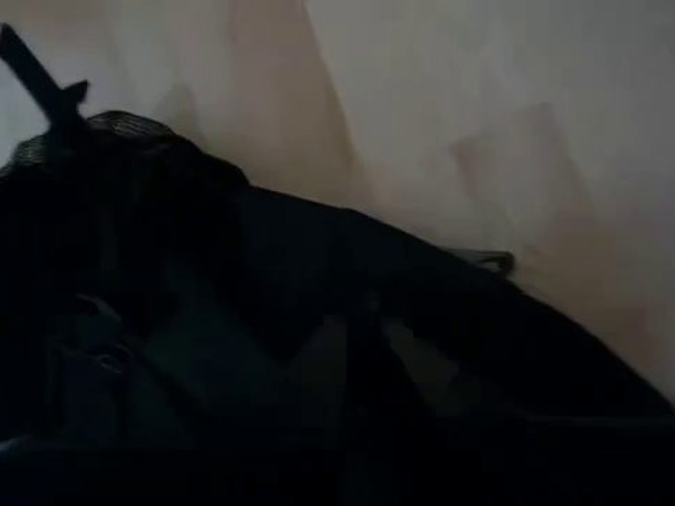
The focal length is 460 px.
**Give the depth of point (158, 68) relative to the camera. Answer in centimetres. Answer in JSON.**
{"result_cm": 29.7}

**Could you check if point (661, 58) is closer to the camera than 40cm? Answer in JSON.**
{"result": true}

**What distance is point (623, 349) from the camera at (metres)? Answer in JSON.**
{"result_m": 0.197}

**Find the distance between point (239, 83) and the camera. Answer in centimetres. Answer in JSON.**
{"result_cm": 27.5}

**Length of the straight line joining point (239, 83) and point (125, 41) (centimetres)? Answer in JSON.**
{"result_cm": 10.5}

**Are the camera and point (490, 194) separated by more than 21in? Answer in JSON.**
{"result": false}

